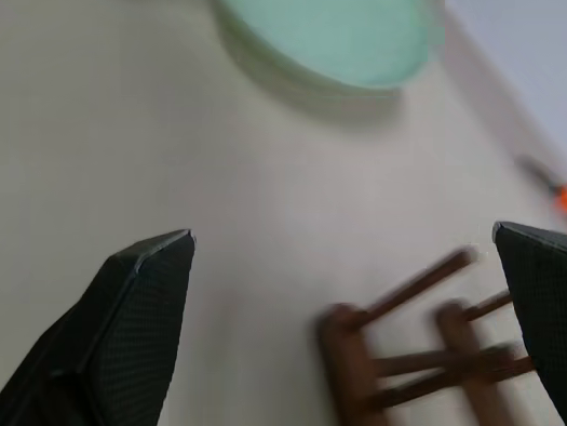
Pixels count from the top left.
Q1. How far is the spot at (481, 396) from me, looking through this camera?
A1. 0.253 m

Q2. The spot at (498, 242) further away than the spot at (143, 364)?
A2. Yes

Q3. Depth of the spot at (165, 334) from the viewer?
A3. 0.083 m

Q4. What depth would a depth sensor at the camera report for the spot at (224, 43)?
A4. 0.313 m

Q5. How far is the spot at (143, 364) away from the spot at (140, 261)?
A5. 0.017 m

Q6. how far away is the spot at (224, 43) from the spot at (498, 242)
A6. 0.268 m

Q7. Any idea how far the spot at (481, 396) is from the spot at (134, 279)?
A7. 0.255 m

